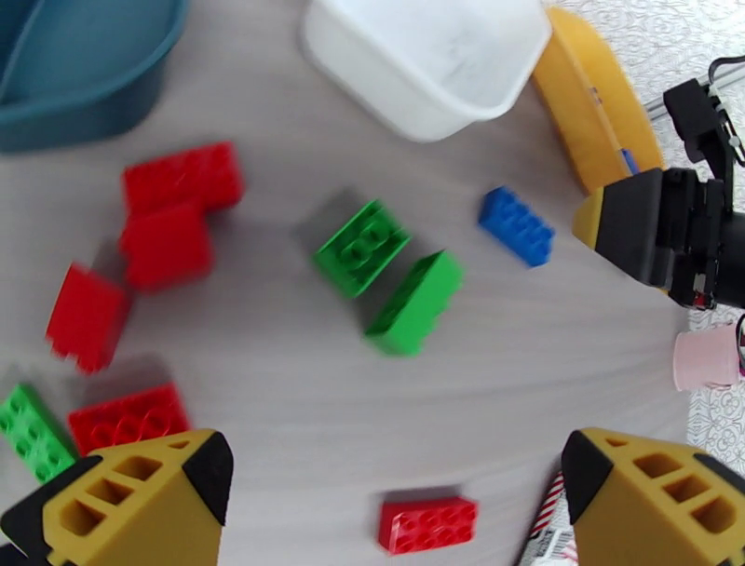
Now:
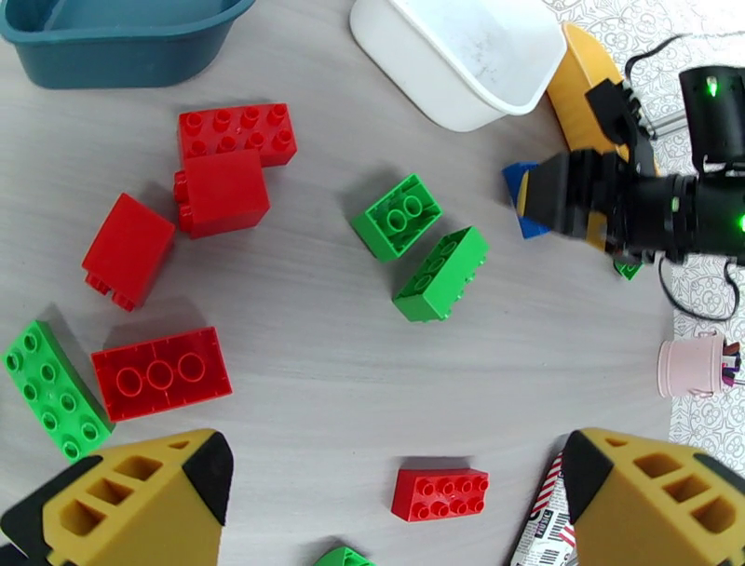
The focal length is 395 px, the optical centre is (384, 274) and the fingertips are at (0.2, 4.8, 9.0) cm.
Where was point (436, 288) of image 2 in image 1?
[404, 323]
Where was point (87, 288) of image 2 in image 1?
[55, 354]
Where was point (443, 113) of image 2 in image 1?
[408, 125]
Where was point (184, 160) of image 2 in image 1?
[129, 220]
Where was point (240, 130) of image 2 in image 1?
[183, 179]
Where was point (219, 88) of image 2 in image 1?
[165, 131]
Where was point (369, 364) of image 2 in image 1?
[339, 403]
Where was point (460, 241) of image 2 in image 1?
[430, 269]
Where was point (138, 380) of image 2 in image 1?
[110, 435]
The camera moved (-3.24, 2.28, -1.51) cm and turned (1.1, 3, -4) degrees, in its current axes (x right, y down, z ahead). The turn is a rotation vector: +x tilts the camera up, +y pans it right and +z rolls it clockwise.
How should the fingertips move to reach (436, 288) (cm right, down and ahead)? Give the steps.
In image 1: (404, 323)
Lens distortion: small
Corrected for the turn = (404, 323) rotated by (-1.1, -3, 4) degrees = (380, 331)
Parallax in x = 380 - 436 = -56 px
Pixels from centre = 380 - 384 = -4 px
Depth = (focal length * move right - pixels from centre * move ahead) / parallax = (395 * (-3.24) - (-4) * (-1.51)) / (-56) = (-1279.8 - 6.04) / (-56) = -1285.84 / (-56) = 23.0 cm
Right of the camera = (x - centre x) * depth / focal length = (436 - 384) * 23.0 / 395 = 3.0 cm
Down from the camera = (y - centre y) * depth / focal length = (288 - 274) * 23.0 / 395 = 0.8 cm
From the fingertips = (right, down, depth) - fingertips = (3.0, 0.8, 23.0) - (0.2, 4.8, 9.0) = (2.8, -4.0, 14.0) cm
Between the fingers? no
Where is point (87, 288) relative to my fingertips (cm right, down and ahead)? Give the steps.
In image 1: (55, 354)
Lens distortion: too large to triangulate
Depth by eye: about 14.8 cm
Right of the camera: about -14.6 cm
Down from the camera: about 0.7 cm
From the fingertips = (right, down, depth) - fingertips = (-14.6, 0.7, 14.8) - (0.2, 4.8, 9.0) = (-14.8, -4.1, 5.8) cm
Between the fingers? no
